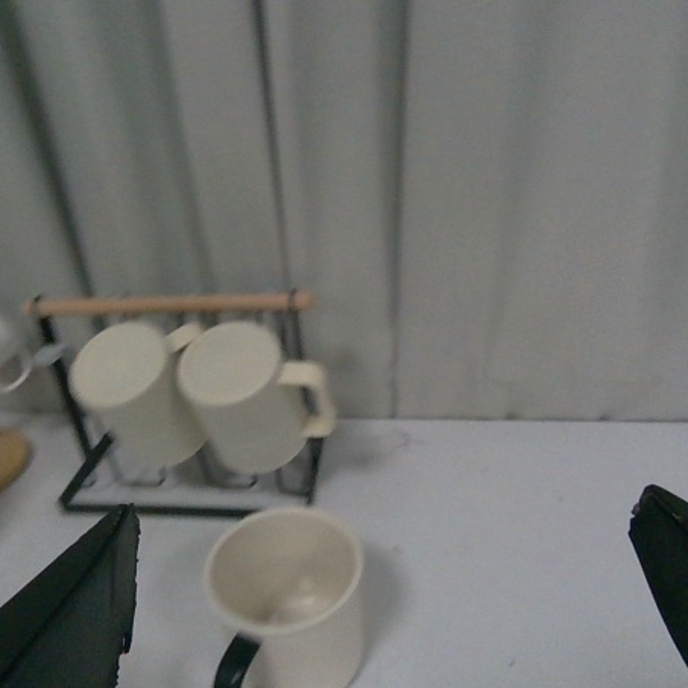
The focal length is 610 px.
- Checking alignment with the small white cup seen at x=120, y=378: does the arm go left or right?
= left
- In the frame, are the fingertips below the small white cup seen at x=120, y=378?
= yes
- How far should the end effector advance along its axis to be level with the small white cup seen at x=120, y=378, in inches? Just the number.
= 11.4
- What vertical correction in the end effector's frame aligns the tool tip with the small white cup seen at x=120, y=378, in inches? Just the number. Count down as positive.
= 5.8
